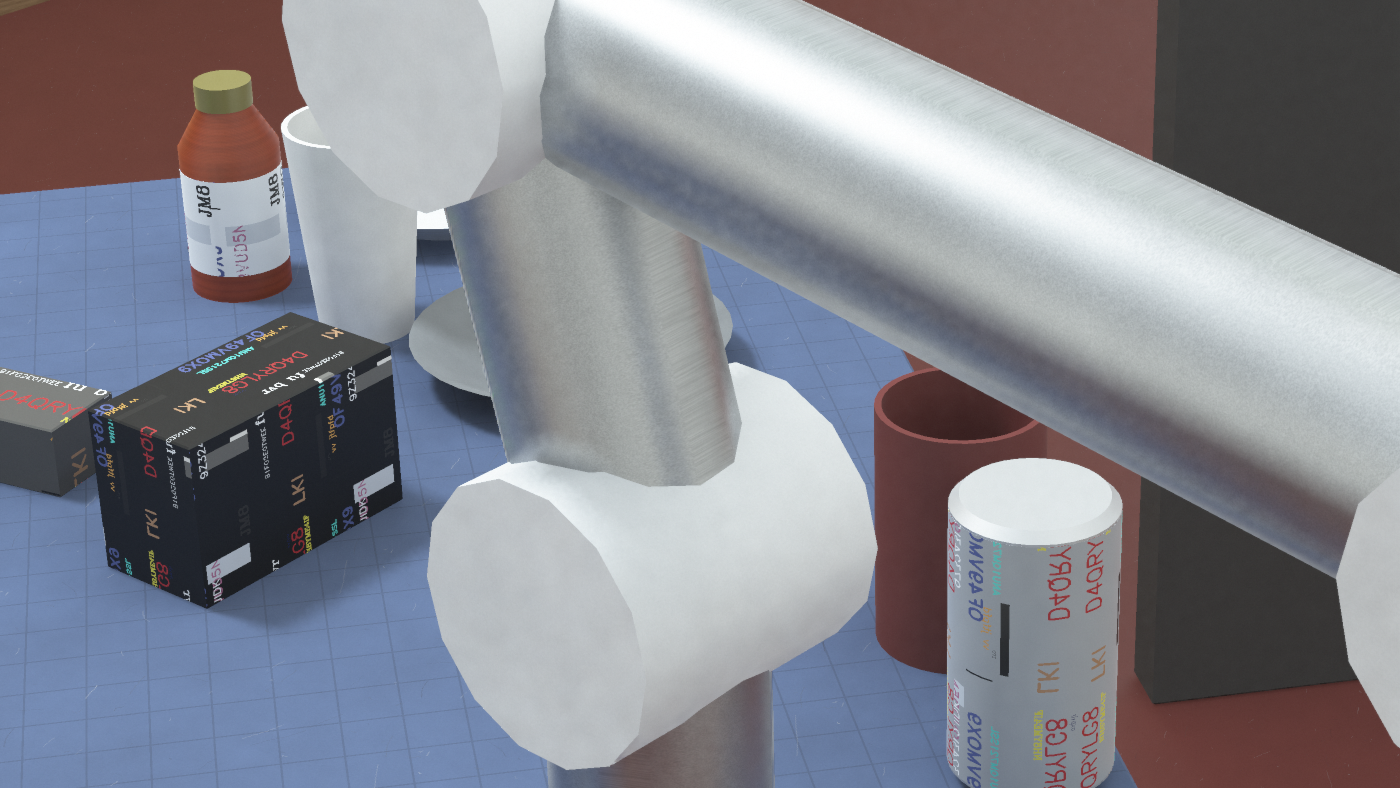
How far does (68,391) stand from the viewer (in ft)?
4.966

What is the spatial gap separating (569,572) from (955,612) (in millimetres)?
273

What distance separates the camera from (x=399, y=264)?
161.7 cm

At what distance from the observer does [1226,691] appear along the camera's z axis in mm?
2878

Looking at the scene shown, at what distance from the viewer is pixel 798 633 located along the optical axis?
3.403 ft

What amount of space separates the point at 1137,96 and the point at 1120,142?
0.164 metres

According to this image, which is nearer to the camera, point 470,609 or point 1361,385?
point 1361,385

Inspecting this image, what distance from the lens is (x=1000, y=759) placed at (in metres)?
1.231

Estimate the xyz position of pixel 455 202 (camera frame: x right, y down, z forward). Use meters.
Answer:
(-0.074, -0.058, 0.964)

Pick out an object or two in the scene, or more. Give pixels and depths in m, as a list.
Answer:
- bottle (233, 194): 1.656 m
- box (246, 457): 1.390 m

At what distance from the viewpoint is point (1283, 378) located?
793 mm

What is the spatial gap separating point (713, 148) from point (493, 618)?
20.0cm

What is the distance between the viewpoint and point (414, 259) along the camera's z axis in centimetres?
163.1

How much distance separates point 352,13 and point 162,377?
487 millimetres

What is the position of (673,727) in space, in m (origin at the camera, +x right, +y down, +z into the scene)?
(-0.009, 0.107, 1.025)

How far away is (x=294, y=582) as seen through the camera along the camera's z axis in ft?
4.643

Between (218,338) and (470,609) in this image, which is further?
(218,338)

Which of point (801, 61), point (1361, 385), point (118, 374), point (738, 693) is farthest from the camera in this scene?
point (118, 374)
